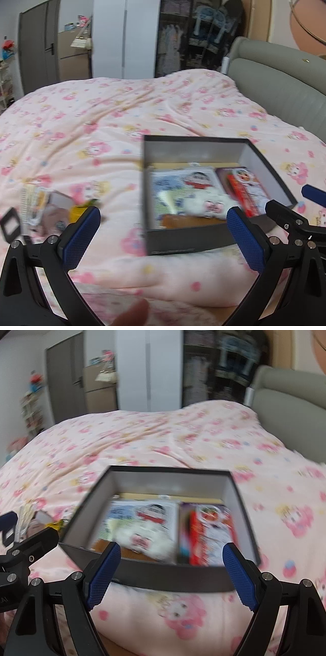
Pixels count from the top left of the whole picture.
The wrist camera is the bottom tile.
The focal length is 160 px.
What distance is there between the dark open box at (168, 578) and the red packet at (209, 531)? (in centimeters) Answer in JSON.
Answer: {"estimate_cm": 12.2}
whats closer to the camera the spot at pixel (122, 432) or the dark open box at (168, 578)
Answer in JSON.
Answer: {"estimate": "dark open box at (168, 578)"}
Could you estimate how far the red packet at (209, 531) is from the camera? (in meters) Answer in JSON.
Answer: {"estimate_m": 0.273}
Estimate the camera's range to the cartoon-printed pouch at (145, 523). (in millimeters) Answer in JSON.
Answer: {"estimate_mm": 270}
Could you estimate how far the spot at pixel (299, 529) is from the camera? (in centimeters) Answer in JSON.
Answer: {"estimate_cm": 21.6}
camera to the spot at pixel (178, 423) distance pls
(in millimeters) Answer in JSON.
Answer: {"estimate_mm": 873}
